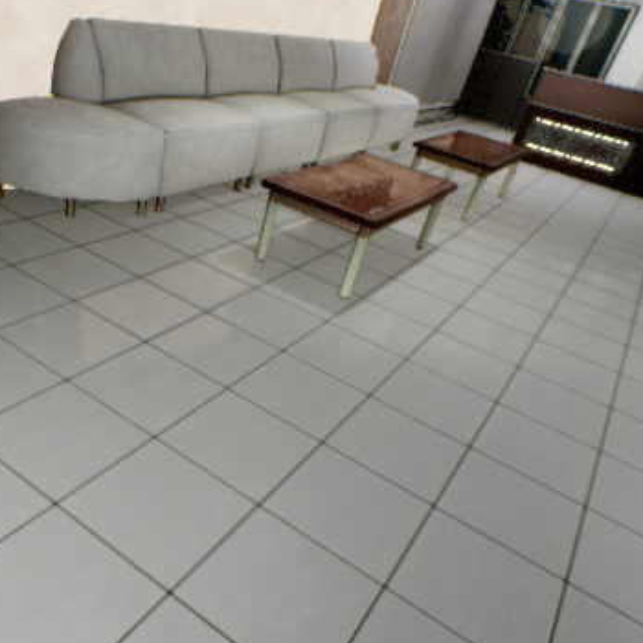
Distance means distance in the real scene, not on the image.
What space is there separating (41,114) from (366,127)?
4146 mm

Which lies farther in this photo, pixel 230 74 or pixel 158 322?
pixel 230 74

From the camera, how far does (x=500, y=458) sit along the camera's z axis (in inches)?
108

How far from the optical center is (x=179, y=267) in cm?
361

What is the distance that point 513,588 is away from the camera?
81.4 inches

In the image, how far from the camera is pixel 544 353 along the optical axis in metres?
3.85

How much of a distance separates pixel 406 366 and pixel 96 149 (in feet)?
7.63

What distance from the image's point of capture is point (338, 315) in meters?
3.59

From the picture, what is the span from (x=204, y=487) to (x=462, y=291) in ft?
9.41

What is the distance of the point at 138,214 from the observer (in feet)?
13.7

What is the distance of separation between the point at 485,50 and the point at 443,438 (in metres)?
11.0

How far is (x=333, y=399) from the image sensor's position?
2.79 m

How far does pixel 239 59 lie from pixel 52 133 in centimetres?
244

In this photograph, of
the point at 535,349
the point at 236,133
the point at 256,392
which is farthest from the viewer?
the point at 236,133

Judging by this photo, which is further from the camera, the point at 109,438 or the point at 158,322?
the point at 158,322

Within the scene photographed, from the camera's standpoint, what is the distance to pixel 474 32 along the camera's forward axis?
11521mm

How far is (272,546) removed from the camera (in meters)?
1.91

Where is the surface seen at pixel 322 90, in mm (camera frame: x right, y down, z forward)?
(-63, -2579, 7129)

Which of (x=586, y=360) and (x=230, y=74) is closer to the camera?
(x=586, y=360)

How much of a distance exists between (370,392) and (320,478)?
743 millimetres

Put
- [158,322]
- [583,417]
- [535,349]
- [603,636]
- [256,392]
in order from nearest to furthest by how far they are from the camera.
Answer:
[603,636] < [256,392] < [158,322] < [583,417] < [535,349]

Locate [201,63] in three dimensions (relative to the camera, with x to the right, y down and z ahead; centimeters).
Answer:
(-103, -210, 501)

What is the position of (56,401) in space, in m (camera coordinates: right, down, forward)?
(-1.08, 0.32, 2.22)
